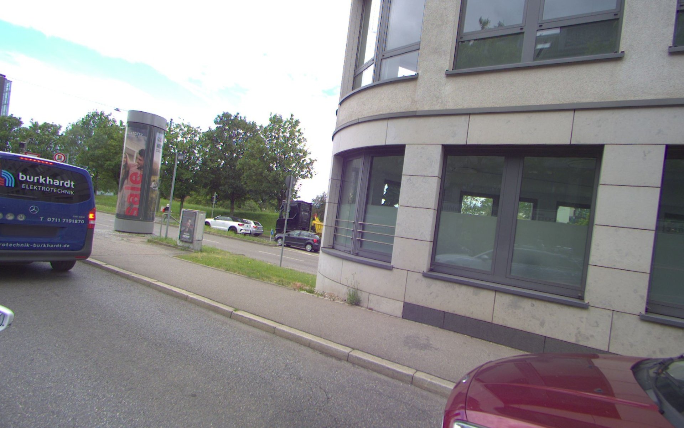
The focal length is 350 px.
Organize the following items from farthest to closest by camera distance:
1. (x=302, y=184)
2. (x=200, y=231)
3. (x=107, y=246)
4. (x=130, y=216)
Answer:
(x=302, y=184) > (x=130, y=216) > (x=200, y=231) > (x=107, y=246)

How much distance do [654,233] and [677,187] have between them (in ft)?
14.1

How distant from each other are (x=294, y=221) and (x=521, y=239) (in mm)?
25870

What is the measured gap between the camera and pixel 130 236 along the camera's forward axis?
13.4 m

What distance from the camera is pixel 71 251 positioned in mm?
5831

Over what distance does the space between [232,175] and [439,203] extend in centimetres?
3787

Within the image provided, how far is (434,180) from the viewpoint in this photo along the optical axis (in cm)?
559

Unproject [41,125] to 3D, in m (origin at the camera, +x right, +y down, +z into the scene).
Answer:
(-41.82, -13.07, 48.66)

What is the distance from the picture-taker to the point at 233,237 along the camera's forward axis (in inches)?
1024

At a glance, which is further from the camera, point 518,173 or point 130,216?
point 130,216

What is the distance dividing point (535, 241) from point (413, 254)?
1760 millimetres

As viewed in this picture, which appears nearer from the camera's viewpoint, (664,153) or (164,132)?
(664,153)

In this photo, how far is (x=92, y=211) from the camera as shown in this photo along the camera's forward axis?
19.9 feet

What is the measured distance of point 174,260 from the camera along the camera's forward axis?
859cm

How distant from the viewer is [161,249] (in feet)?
33.7

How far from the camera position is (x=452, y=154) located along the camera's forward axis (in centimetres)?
568

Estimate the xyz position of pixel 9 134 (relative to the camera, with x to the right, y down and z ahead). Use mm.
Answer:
(-46310, -11894, 48696)

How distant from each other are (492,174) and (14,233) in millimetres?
9167

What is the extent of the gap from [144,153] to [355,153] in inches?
437

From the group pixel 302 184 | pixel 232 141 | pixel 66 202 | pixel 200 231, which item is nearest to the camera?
pixel 66 202

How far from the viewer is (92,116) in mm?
55916

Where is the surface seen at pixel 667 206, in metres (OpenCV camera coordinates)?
(3.94, -0.20, 4.28)

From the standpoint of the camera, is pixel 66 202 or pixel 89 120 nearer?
pixel 66 202
